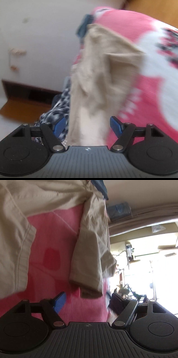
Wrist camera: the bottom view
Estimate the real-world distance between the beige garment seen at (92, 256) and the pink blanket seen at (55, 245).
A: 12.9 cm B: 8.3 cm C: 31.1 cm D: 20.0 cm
B
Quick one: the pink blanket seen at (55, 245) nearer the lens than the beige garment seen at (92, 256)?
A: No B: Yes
B
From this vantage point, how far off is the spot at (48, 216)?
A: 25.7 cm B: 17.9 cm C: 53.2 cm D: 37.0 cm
B
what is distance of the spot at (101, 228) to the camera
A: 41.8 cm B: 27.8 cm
A
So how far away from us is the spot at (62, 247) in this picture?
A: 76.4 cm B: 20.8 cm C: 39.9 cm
B
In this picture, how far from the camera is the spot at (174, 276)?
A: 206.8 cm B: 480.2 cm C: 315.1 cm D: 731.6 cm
A
